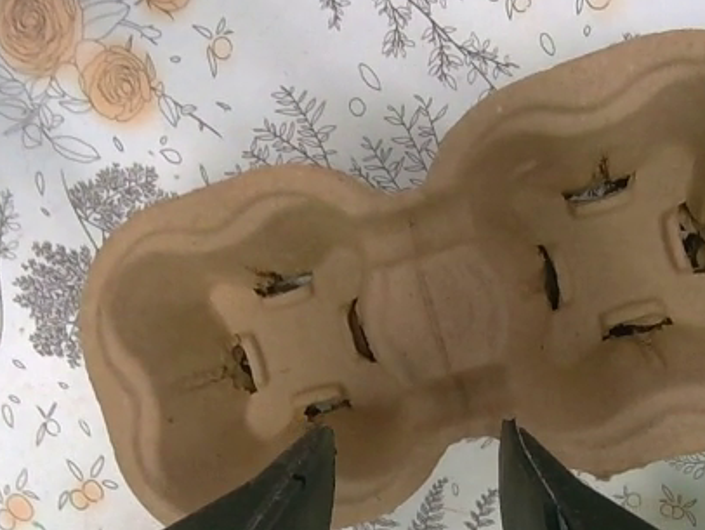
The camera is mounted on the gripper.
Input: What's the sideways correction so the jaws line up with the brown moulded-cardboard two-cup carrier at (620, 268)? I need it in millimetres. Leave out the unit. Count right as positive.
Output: 63
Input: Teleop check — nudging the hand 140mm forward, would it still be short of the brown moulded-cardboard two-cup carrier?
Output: No.
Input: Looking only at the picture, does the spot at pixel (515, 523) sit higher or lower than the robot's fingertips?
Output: Lower.
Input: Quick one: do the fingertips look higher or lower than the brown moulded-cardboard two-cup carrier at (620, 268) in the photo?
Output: Lower.
